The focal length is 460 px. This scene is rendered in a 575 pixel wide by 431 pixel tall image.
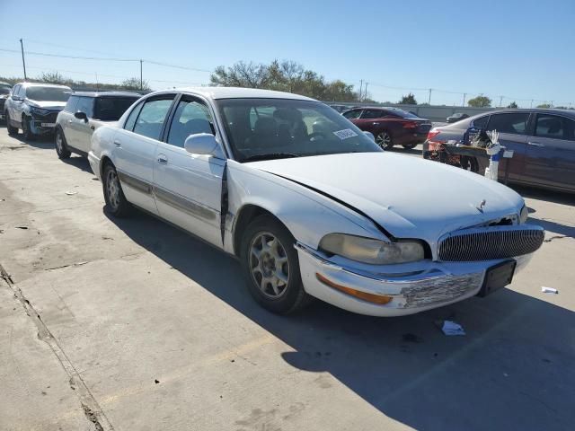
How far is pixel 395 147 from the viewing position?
16828mm

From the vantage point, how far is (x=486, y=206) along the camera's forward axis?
3131 millimetres

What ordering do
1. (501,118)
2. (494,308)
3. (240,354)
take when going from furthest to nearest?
(501,118) → (494,308) → (240,354)

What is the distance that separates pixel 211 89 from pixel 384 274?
2.67 meters

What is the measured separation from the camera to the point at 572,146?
746 centimetres

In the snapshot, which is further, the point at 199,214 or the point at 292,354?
the point at 199,214

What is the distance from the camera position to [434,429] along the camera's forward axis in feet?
7.47

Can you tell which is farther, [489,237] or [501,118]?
[501,118]

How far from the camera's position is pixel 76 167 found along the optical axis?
9.45 metres

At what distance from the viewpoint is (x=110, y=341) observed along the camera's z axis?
3.00m

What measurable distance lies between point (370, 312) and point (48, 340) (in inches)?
82.2

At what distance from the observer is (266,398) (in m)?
2.48

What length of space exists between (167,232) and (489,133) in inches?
227

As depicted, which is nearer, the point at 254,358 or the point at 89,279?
the point at 254,358

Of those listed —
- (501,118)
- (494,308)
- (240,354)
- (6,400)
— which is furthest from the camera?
(501,118)

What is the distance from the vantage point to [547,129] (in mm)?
7879

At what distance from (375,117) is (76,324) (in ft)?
44.6

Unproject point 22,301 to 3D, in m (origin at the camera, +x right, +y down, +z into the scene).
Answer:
(-2.05, 0.66, 3.53)

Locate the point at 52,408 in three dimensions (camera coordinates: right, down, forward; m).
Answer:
(-1.22, 1.00, 2.36)

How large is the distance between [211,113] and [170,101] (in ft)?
3.22

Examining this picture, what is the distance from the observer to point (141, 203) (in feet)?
16.3

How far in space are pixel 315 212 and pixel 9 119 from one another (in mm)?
15751

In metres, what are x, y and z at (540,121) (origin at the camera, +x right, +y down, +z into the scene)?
(4.42, -1.64, 7.98)
